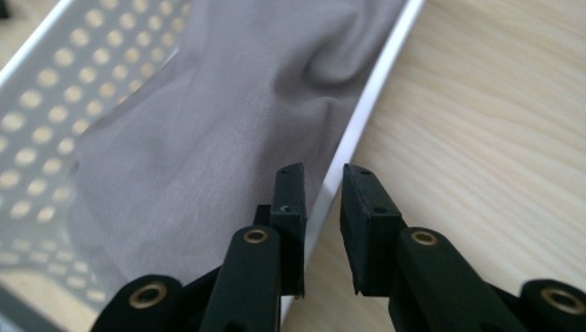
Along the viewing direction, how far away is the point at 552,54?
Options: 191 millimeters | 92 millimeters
191 millimeters
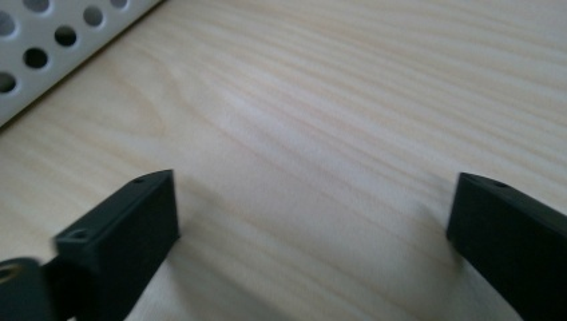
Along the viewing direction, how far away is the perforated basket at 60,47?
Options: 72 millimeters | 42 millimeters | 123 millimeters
123 millimeters
